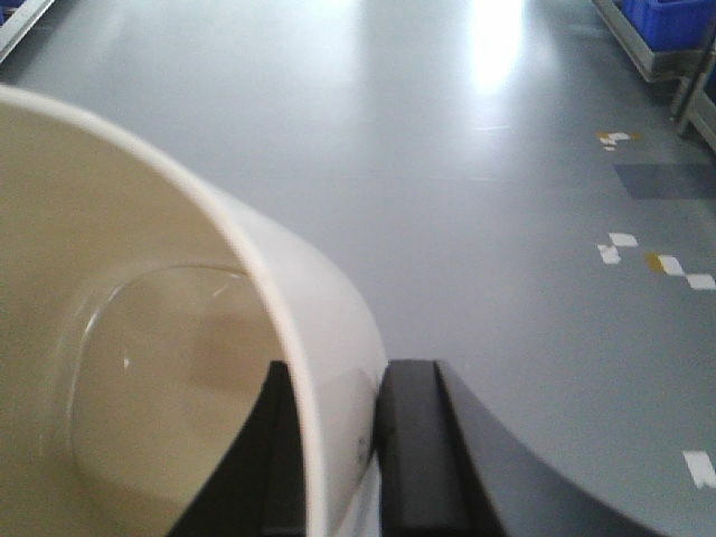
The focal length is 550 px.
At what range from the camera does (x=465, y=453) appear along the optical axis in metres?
0.08

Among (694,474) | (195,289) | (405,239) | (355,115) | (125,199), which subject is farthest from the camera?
(355,115)

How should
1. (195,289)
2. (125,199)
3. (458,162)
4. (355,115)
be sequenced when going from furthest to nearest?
(355,115)
(458,162)
(195,289)
(125,199)

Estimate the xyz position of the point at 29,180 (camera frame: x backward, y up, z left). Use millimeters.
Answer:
(-129, 16, 75)

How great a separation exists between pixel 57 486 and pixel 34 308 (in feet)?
0.17

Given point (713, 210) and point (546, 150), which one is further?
point (546, 150)

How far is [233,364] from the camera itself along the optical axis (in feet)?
0.56

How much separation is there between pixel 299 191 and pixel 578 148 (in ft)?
2.94

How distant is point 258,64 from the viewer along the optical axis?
217.6cm

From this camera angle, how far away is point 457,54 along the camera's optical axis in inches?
86.14

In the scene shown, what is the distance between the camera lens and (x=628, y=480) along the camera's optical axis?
1.06 m

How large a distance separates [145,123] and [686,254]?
169.8 centimetres

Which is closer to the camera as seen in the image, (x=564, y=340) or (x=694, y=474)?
(x=694, y=474)

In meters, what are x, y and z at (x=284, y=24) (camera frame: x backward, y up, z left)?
(-2.417, 0.976, 0.315)

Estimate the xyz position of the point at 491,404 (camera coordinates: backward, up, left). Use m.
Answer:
(-1.164, -0.326, -0.281)

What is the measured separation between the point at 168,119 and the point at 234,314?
6.263ft

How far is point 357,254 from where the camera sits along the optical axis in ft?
4.82

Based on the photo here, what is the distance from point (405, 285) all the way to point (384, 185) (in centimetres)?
38.8

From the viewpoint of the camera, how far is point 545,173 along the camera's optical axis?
5.519ft

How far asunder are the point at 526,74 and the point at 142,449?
2154 millimetres

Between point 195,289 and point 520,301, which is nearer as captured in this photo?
point 195,289

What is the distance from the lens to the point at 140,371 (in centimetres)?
17.2

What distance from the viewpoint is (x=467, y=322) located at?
4.315 ft
